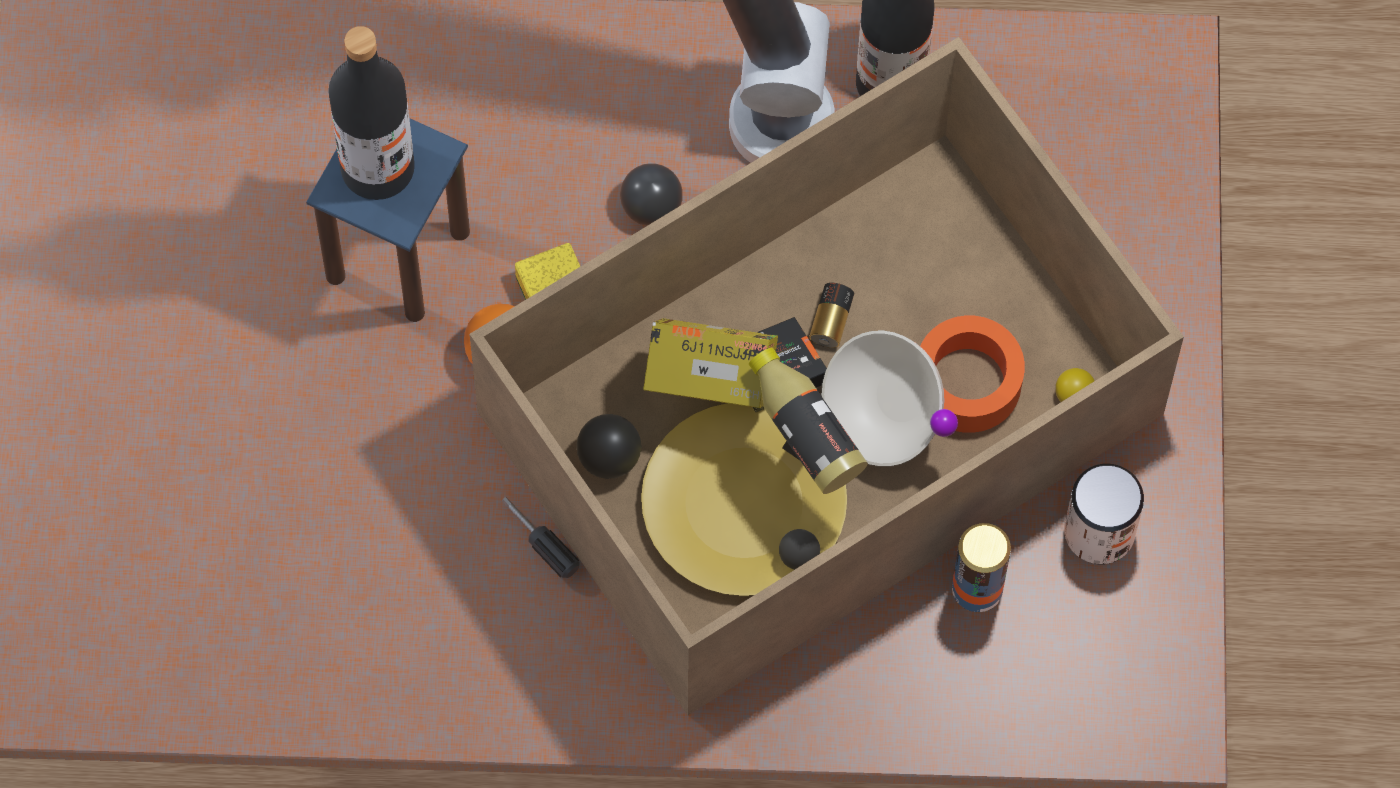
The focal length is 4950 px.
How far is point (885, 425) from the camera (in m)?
5.18
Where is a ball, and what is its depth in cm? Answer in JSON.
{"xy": [798, 548], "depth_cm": 508.7}
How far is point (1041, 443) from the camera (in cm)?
501.6
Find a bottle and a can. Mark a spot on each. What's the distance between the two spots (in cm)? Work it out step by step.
Bottle: pixel (807, 423), depth ≈ 500.9 cm
Can: pixel (981, 567), depth ≈ 500.0 cm
Offset in the image plane ≈ 22.8 cm
Depth offset = 500.9 - 500.0 = 0.9 cm
Straight-line distance = √(offset in the image plane² + depth offset²) = √(22.8² + 0.9²) = 22.8 cm
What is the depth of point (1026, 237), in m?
5.26
